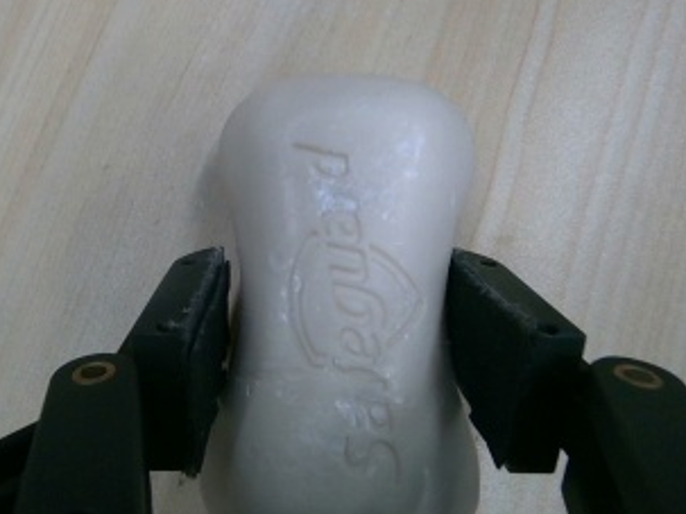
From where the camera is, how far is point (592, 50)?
128mm

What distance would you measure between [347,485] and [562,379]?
3.4 cm

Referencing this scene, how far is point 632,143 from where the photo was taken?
0.12m

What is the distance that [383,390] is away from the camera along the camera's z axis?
7.3 cm

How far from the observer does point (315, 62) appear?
124mm

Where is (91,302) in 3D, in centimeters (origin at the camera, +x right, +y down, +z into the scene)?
(-6.0, 1.1, 11.2)

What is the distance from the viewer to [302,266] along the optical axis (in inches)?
2.92

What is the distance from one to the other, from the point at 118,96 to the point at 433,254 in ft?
0.30

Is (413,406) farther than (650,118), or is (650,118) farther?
(650,118)

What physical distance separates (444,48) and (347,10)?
2.7 cm

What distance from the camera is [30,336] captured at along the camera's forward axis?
110 millimetres

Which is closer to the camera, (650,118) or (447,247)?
(447,247)

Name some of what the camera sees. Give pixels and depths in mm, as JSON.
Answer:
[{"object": "white soap bar", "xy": [343, 311], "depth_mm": 73}]

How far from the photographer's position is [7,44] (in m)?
0.12

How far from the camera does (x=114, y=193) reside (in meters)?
0.12

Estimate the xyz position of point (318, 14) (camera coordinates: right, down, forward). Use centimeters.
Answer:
(-0.7, -6.2, 12.6)

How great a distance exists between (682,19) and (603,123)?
34 millimetres
